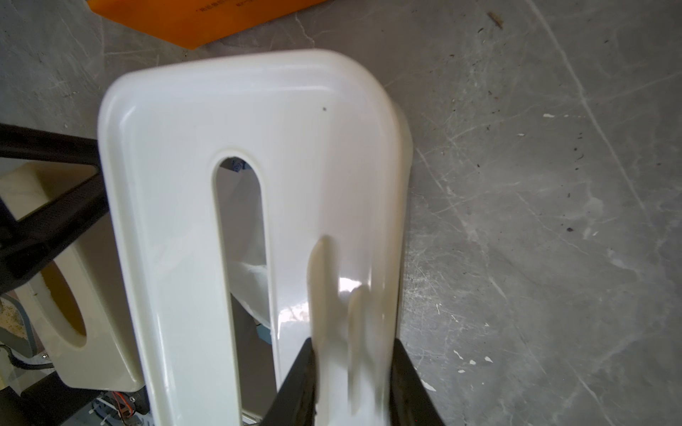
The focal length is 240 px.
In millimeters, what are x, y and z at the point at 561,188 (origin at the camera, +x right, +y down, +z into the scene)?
(144, -16, 161)

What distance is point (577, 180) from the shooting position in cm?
15.8

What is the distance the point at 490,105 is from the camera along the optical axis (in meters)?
0.162

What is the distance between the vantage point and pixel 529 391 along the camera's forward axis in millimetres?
200

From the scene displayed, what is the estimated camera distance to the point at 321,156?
0.269 feet

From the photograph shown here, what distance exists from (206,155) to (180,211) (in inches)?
1.14

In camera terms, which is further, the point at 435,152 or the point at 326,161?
the point at 435,152

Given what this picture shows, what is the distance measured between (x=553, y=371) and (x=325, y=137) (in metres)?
0.248

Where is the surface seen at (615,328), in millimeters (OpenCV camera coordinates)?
(192, 77, 172)

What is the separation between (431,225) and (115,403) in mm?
520

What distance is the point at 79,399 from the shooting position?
0.332 m

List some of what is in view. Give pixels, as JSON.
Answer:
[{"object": "tissue paper", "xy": [251, 284]}]

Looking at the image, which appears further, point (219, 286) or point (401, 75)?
point (401, 75)

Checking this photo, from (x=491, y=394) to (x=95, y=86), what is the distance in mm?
479

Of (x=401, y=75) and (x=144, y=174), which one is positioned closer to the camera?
(x=144, y=174)

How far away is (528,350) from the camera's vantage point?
0.192 metres

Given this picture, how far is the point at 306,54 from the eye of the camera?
77 mm

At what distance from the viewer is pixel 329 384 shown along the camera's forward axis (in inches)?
3.59
